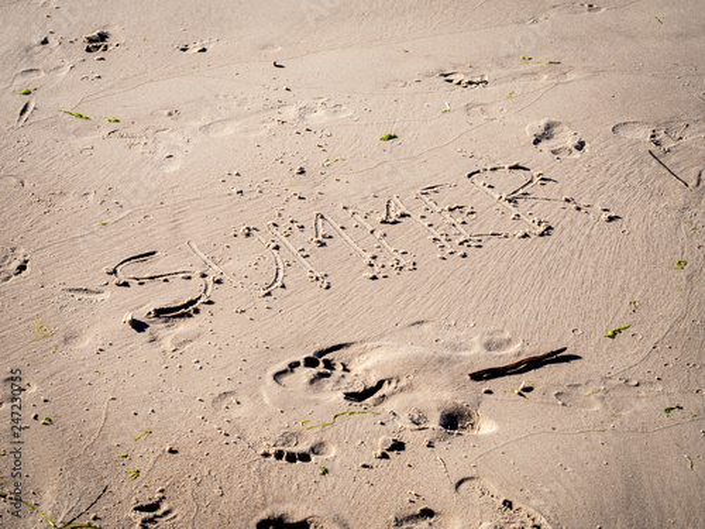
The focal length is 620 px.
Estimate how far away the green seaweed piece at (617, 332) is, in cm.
343.4
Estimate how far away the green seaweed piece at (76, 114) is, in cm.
491.8
